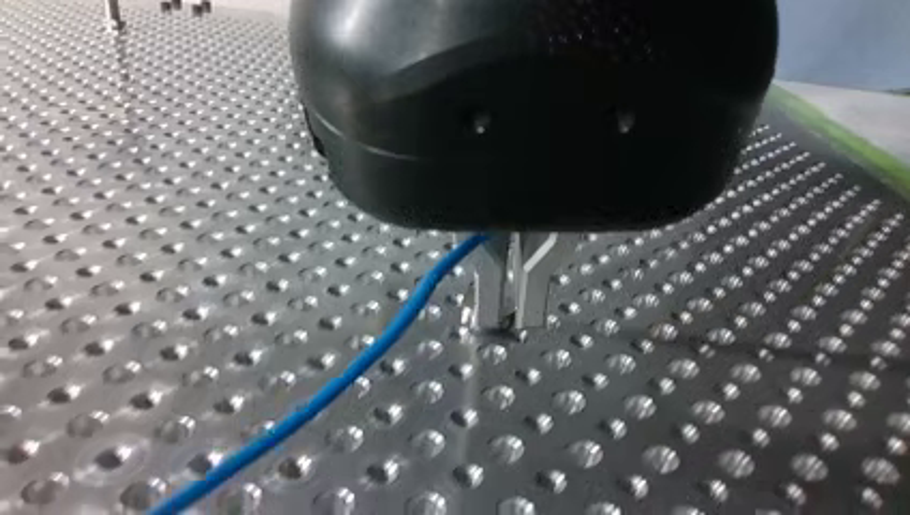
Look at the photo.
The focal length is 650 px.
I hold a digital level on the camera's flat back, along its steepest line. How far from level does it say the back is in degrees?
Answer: Approximately 63°
